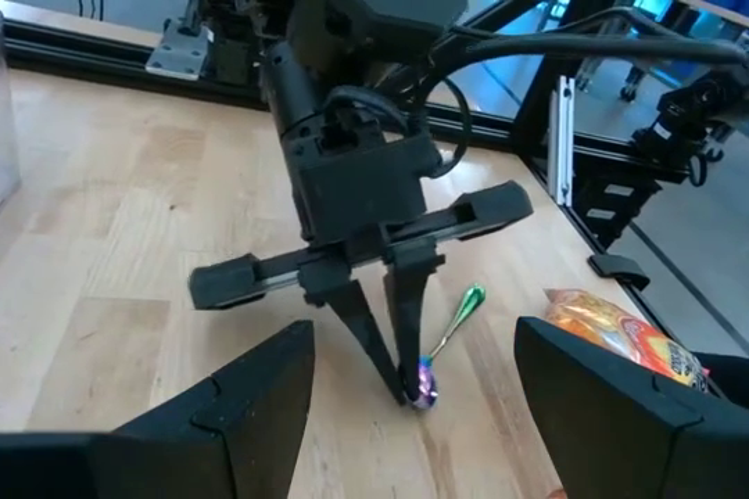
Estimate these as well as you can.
What's the depth of the small thin green stick at pixel (470,301) in this frame?
330mm

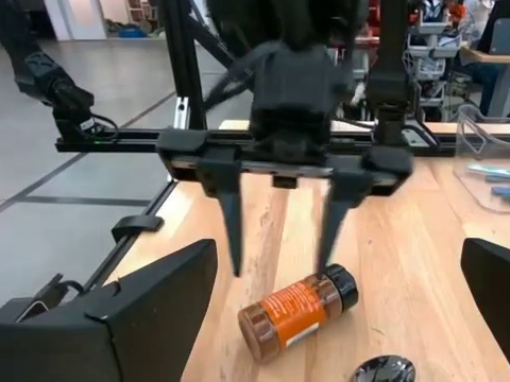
What's the depth of the spice jar at pixel (294,308) in this frame?
284mm

